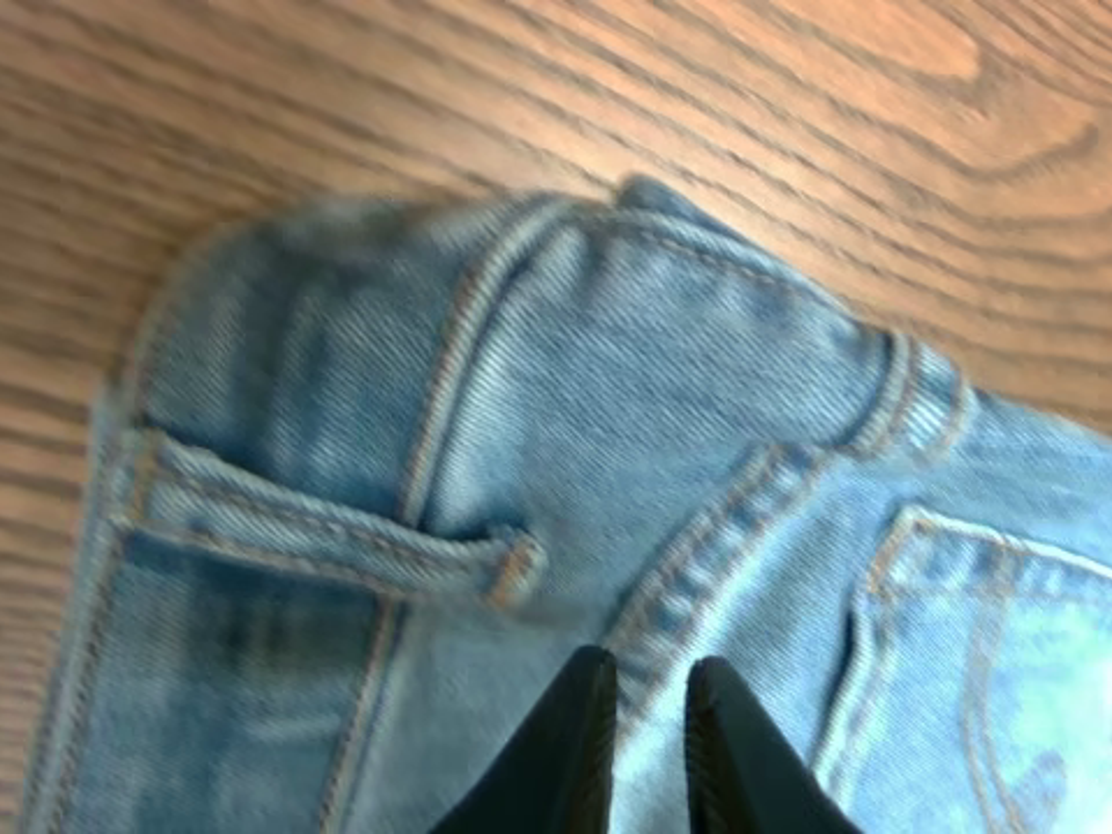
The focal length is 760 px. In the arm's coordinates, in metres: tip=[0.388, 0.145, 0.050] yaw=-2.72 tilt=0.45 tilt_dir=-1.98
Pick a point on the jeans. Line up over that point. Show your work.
Jeans: pixel (501, 432)
Going straight down, the gripper lands at: (563, 559)
Error right in the picture ≈ -0.012 m
Error up in the picture ≈ 0.025 m
Picture right, in the arm's axes = (cos(yaw), sin(yaw)) = (cos(-2.72), sin(-2.72)) = (-0.912, -0.409)
Picture up, in the arm's axes = (-sin(yaw), cos(yaw)) = (0.409, -0.912)
Move = error right × picture right + error up × picture up = -0.012 × (-0.912, -0.409) + 0.025 × (0.409, -0.912) = (0.021, -0.018) m
Goal = tip + move = (0.388, 0.145) + (0.021, -0.018) = (0.409, 0.127) m
Length of the move = √(0.021² + (-0.018)²) = 0.028 m
Lined up already (within 0.02 m)? 0.028 ≥ 0.02, so no
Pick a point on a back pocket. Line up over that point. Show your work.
Back pocket: pixel (981, 742)
Going straight down, the gripper lands at: (563, 559)
Error right in the picture ≈ 0.113 m
Error up in the picture ≈ -0.066 m
Picture right, in the arm's axes = (cos(yaw), sin(yaw)) = (cos(-2.72), sin(-2.72)) = (-0.912, -0.409)
Picture up, in the arm's axes = (-sin(yaw), cos(yaw)) = (0.409, -0.912)
Move = error right × picture right + error up × picture up = 0.113 × (-0.912, -0.409) + (-0.066) × (0.409, -0.912) = (-0.130, 0.014) m
Goal = tip + move = (0.388, 0.145) + (-0.130, 0.014) = (0.258, 0.159) m
Length of the move = √((-0.130)² + 0.014²) = 0.131 m
Lined up already (within 0.02 m)? 0.131 ≥ 0.02, so no
